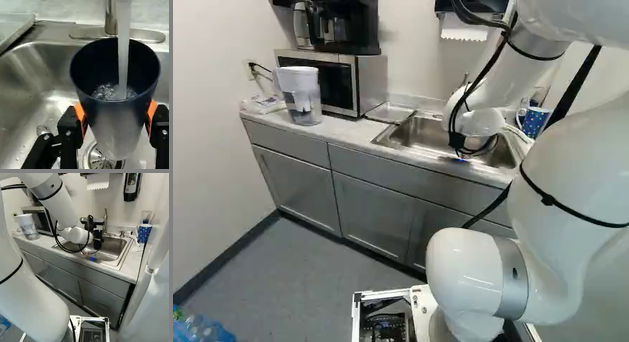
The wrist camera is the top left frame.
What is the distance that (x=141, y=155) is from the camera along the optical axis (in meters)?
0.34

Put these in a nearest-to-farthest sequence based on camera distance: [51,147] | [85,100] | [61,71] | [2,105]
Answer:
[85,100], [51,147], [2,105], [61,71]

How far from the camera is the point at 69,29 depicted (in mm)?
399

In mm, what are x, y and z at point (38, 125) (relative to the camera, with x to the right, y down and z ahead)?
(-136, 124, 452)

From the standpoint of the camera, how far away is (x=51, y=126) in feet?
1.46

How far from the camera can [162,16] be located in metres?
0.32

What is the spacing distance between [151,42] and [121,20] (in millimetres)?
235

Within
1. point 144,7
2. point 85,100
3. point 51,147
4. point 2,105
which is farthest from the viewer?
point 2,105

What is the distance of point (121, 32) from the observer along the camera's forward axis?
4.34 inches

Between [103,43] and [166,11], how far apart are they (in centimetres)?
31.2

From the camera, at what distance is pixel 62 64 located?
0.41 metres

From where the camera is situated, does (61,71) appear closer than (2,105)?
No

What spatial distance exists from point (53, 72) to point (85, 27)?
17.3 cm

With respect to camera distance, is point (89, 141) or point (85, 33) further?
point (89, 141)

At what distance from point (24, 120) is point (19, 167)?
121 mm

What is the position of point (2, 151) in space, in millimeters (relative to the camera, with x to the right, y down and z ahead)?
(-202, 169, 394)

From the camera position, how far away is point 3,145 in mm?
396

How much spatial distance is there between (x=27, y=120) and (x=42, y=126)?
46 mm

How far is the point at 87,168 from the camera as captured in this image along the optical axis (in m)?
0.36

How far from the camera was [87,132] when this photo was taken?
1.358 feet

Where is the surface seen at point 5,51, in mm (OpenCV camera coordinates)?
(-189, -82, 366)

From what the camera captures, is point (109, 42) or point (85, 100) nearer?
point (85, 100)

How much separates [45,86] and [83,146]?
0.752 ft
